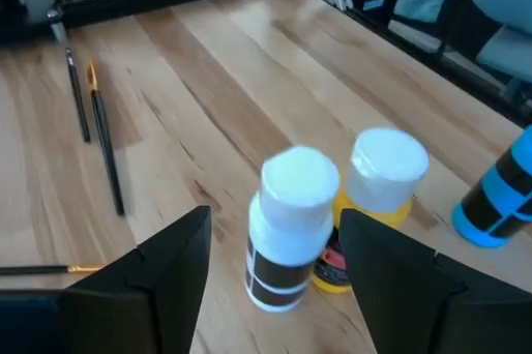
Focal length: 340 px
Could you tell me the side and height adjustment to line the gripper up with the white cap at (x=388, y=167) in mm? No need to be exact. Right by 39 mm; up by 16 mm
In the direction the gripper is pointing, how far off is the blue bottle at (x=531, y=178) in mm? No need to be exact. 57 mm
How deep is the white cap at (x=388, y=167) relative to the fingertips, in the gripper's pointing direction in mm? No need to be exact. 15 mm
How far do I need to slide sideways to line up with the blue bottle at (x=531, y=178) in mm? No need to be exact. Right by 129 mm
